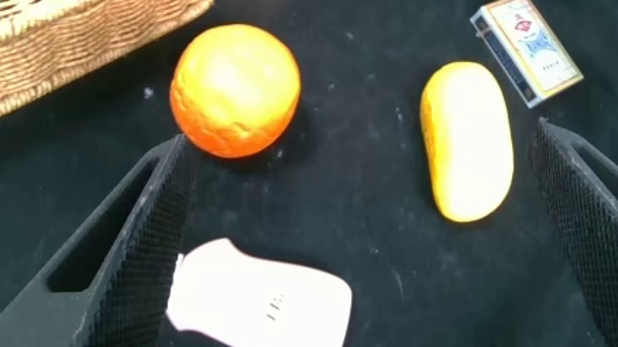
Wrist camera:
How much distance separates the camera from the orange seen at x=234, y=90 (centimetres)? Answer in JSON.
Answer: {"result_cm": 23.5}
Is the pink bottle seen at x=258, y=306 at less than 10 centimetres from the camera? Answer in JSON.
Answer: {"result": false}
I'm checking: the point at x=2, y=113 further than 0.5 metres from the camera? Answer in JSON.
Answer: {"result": false}
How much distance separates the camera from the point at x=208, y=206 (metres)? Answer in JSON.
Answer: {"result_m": 0.277}
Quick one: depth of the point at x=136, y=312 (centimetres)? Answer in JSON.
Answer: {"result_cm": 8.5}
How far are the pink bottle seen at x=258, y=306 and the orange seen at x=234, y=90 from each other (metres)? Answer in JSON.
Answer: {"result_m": 0.112}
